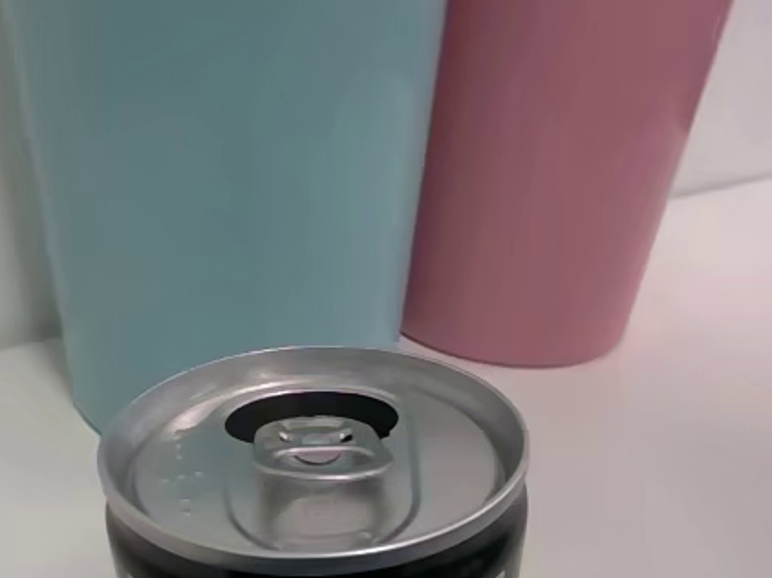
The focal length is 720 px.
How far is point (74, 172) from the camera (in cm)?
24.4
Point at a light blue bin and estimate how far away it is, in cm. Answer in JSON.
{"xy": [227, 64], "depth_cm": 21.3}
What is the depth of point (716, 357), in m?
0.402
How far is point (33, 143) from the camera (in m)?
0.259
